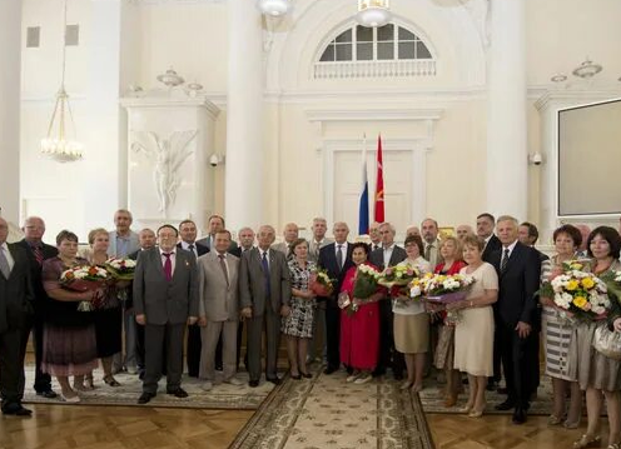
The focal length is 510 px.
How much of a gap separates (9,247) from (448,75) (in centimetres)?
819

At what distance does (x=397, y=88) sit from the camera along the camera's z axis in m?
9.95

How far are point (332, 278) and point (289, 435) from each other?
2.10m

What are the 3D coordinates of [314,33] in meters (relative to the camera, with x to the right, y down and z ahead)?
(0.10, -3.83, 10.28)

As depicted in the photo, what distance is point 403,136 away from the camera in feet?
32.5

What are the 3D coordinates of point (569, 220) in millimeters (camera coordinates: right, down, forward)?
(4518, -66, 8612)

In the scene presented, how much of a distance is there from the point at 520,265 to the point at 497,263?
15.3 inches

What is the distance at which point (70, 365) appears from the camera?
15.5 ft

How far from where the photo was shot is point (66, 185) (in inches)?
434

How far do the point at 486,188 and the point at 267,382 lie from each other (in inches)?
241

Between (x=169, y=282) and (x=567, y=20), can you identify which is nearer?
(x=169, y=282)

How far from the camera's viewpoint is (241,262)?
17.0ft

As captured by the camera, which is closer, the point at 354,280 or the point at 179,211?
the point at 354,280

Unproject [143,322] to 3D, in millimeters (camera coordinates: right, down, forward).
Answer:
(-1493, 879, 4690)

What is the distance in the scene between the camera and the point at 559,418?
12.7 ft

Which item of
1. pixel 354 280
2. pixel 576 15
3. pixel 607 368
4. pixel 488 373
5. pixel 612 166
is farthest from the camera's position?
pixel 576 15

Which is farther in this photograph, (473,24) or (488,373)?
(473,24)

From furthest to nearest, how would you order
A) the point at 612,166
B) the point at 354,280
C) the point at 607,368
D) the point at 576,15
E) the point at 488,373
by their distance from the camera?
the point at 576,15
the point at 612,166
the point at 354,280
the point at 488,373
the point at 607,368

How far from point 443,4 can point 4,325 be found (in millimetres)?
9171

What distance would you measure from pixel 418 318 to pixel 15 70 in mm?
6728

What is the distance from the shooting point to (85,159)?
1013cm

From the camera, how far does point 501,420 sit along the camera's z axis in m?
4.00

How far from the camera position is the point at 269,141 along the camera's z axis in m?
10.3
